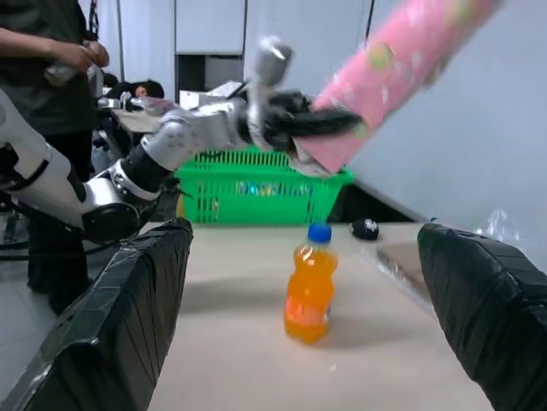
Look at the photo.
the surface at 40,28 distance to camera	95.8 cm
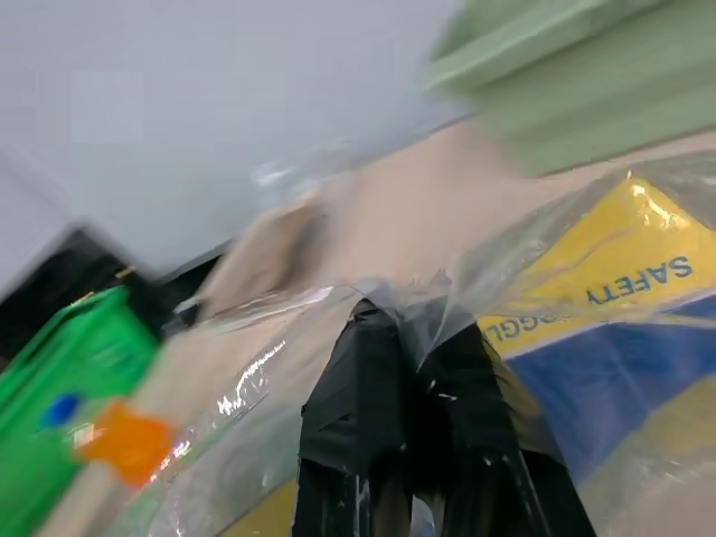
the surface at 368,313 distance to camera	8.5 cm
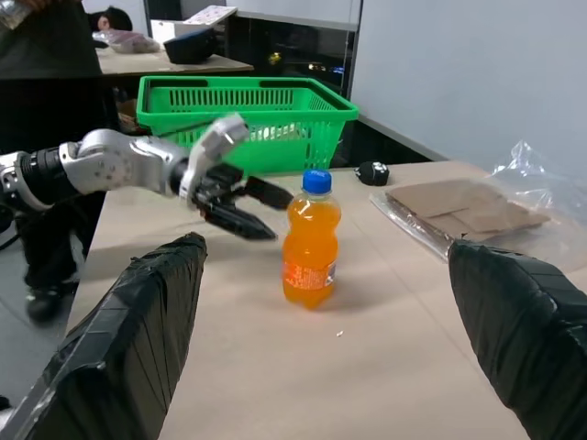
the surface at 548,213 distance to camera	54.0 cm
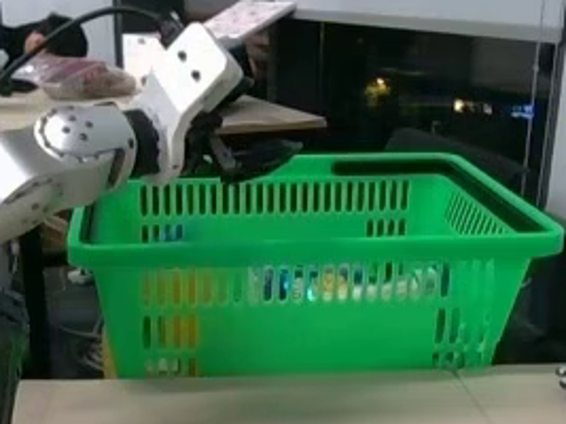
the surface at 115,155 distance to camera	52.0 cm
